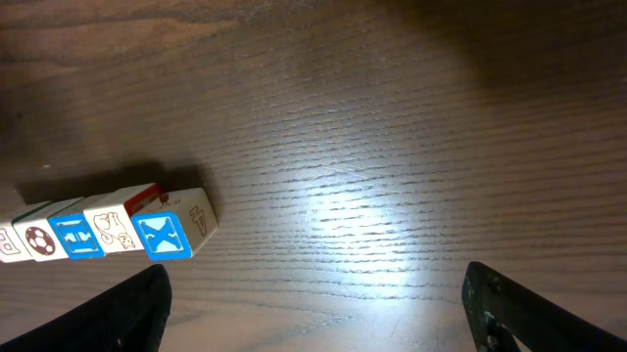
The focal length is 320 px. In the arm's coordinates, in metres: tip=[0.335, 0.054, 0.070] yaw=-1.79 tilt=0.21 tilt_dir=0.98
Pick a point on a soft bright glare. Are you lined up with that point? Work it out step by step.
Soft bright glare: at (362, 211)
Spot straight below the gripper: (341, 188)
Offset right in the picture ≈ 0.012 m
Offset up in the picture ≈ -0.013 m
Picture right, in the arm's axes = (cos(yaw), sin(yaw)) = (cos(-1.79), sin(-1.79)) = (-0.217, -0.976)
Picture up, in the arm's axes = (-sin(yaw), cos(yaw)) = (0.976, -0.217)
Move = offset right · picture right + offset up · picture up = 0.012 · (-0.217, -0.976) + (-0.013) · (0.976, -0.217) = (-0.015, -0.009) m
Goal = tip + move = (0.335, 0.054) + (-0.015, -0.009) = (0.320, 0.045) m
Distance to move = √((-0.015)² + (-0.009)²) = 0.017 m
Lined up (within 0.02 m)? 0.017 < 0.02, so yes
